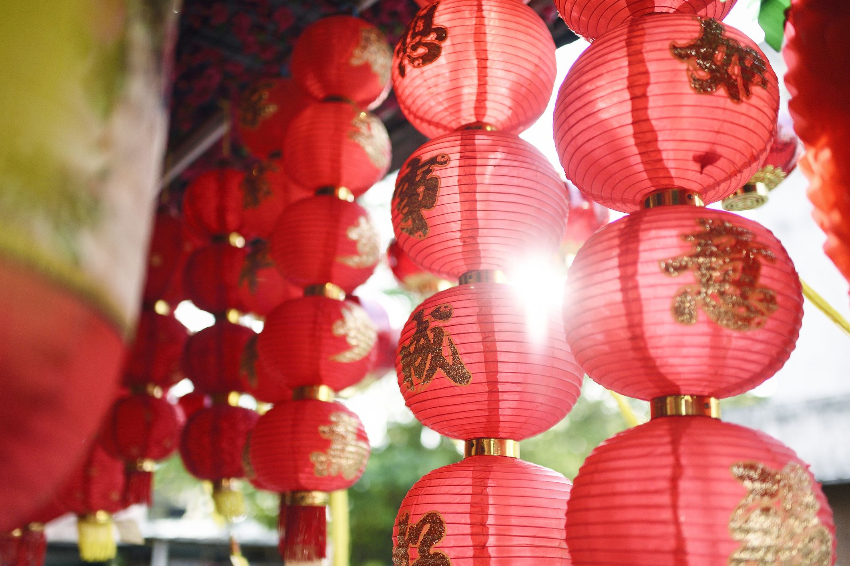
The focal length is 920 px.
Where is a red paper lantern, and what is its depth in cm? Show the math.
Position in the image: (682, 304)
Endpoints: (563, 309), (802, 299)
Size in the image = √((802 - 563)² + (309 - 299)²) = 239 px
Actual size ≈ 19.0 cm
Depth = focal length × actual size / size in the image = 920 × 19.0 / 239 = 73.1 cm
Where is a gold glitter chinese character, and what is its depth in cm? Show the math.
Position in the image: (722, 278)
Endpoints: (697, 219), (746, 330)
Size in the image = √((746 - 697)² + (330 - 219)²) = 121 px
Actual size ≈ 9.5 cm
Depth = focal length × actual size / size in the image = 920 × 9.5 / 121 = 72.2 cm
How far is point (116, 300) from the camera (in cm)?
44.8
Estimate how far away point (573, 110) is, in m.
0.827
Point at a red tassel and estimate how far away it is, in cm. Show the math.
Position in the image: (304, 534)
Endpoints: (300, 562), (308, 506)
Size in the image = √((308 - 300)² + (562 - 506)²) = 57 px
Actual size ≈ 7.7 cm
Depth = focal length × actual size / size in the image = 920 × 7.7 / 57 = 124.3 cm
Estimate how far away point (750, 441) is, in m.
0.694
